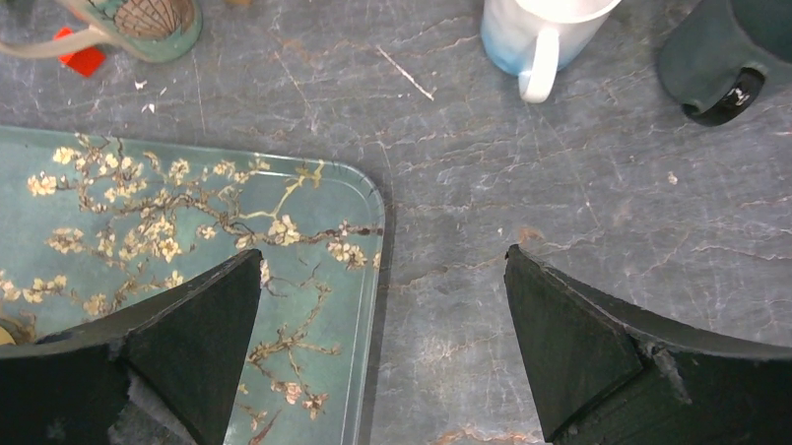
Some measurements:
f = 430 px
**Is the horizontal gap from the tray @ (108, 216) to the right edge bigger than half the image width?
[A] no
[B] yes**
[B] yes

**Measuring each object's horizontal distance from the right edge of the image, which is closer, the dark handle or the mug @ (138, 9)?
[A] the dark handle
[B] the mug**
[A] the dark handle

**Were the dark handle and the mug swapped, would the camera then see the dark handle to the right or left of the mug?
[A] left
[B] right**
[A] left

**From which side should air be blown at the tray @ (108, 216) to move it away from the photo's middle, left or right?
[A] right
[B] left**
[A] right

